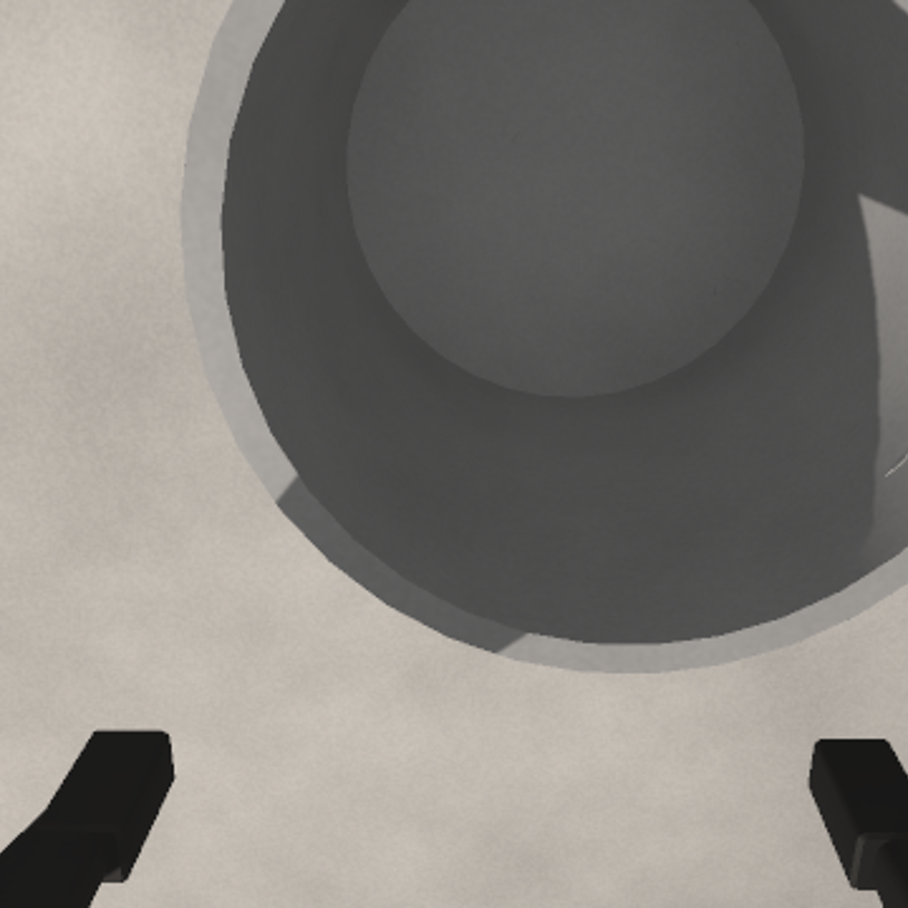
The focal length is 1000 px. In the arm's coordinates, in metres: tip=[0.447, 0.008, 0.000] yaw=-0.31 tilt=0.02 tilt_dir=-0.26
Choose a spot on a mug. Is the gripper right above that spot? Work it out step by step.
Mug: at (657, 303)
Where the gripper would land: (491, 545)
Error right in the picture ~ 0.024 m
Error up in the picture ~ 0.042 m
Picture right, in the arm's axes = (cos(yaw), sin(yaw)) = (cos(-0.31), sin(-0.31)) = (0.952, -0.305)
Picture up, in the arm's axes = (-sin(yaw), cos(yaw)) = (0.305, 0.952)
Move = error right * picture right + error up * picture up = 0.024 * (0.952, -0.305) + 0.042 * (0.305, 0.952) = (0.036, 0.033) m
Target = tip + move = (0.447, 0.008) + (0.036, 0.033) = (0.483, 0.041) m
Length of the move = sqrt(0.036**2 + 0.033**2) = 0.049 m
Lined up (within 0.02 m)? 0.049 >= 0.02, so no
